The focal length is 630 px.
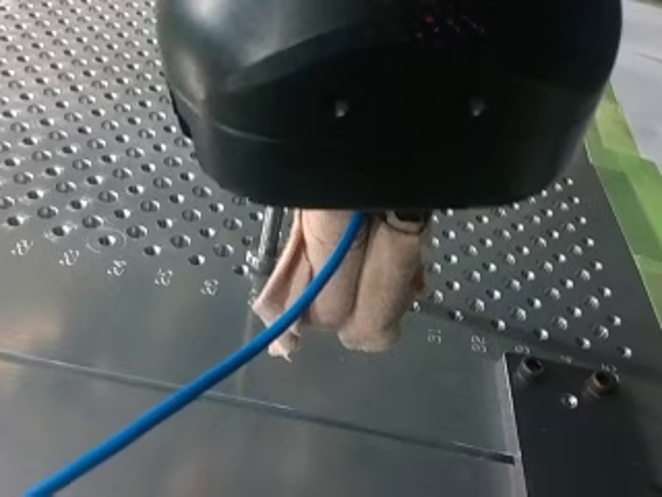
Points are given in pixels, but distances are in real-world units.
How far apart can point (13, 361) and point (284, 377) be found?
0.10m

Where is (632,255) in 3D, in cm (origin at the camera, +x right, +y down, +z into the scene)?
(16.6, 0.4, 35.2)

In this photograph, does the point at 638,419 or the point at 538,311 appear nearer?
the point at 638,419

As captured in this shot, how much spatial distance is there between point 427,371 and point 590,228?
6.47 inches

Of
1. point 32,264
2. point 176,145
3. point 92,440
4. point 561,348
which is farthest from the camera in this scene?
point 176,145

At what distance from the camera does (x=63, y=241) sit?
271mm

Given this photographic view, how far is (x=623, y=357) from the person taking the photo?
0.949 ft

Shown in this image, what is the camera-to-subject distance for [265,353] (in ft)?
0.81

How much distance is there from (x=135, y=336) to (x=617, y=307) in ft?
0.76

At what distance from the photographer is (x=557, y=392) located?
25.8 cm

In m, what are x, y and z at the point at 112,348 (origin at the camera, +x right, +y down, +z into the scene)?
(-0.082, 0.038, 0.234)

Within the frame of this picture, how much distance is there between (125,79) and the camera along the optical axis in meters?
0.39

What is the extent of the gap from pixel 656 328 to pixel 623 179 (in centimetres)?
14.1

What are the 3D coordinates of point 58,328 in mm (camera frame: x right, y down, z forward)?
(-103, 30, 236)

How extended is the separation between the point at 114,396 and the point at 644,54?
0.61 metres

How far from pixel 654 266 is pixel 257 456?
0.25 m

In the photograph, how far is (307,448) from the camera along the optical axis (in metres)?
0.22

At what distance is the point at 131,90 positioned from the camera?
37.7 cm

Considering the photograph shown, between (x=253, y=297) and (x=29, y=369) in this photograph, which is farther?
(x=253, y=297)

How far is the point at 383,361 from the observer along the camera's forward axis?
0.845 ft

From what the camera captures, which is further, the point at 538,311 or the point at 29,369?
the point at 538,311

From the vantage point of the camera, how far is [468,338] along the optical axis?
0.28 meters

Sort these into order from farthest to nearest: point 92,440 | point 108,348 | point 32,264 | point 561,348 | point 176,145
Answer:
1. point 176,145
2. point 561,348
3. point 32,264
4. point 108,348
5. point 92,440
